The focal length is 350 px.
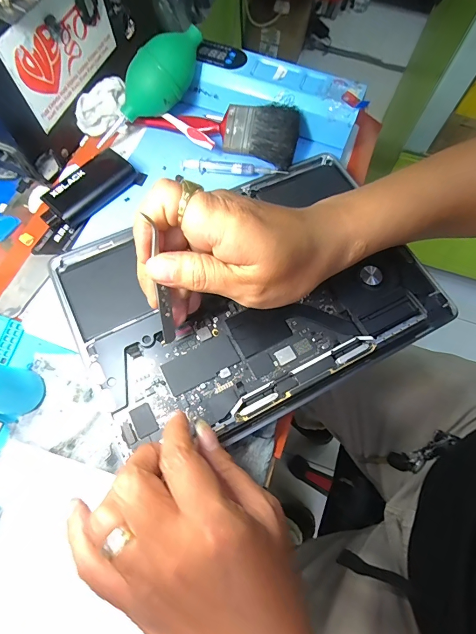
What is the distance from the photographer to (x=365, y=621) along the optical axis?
1.330ft

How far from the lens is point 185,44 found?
332 millimetres

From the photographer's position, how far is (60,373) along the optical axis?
0.287 metres

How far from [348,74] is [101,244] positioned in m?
1.924

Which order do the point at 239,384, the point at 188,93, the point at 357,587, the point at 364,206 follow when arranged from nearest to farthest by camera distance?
the point at 364,206 → the point at 239,384 → the point at 188,93 → the point at 357,587

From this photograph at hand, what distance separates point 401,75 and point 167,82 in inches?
72.65

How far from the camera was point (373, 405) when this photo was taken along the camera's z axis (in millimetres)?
523

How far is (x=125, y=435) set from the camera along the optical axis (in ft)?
0.832

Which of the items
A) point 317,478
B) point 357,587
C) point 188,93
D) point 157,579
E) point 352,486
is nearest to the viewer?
point 157,579

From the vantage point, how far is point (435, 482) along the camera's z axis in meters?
0.423

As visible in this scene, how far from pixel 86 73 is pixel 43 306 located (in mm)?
239

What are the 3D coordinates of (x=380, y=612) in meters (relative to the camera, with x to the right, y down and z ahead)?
(0.168, 0.348, 0.410)

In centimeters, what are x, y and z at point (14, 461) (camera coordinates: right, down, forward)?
(-16.7, 10.8, 26.0)

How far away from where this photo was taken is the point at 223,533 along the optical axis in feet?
0.543

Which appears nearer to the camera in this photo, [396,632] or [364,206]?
[364,206]

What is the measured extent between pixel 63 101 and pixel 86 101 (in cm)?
2.1

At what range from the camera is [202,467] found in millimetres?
186

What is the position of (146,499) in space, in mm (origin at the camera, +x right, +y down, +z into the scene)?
(-46, 92, 175)

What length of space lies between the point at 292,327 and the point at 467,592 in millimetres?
275

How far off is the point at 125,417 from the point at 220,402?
7.1cm

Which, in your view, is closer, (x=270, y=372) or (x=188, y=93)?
(x=270, y=372)

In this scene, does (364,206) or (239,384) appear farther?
(239,384)

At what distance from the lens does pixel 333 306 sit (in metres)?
0.300
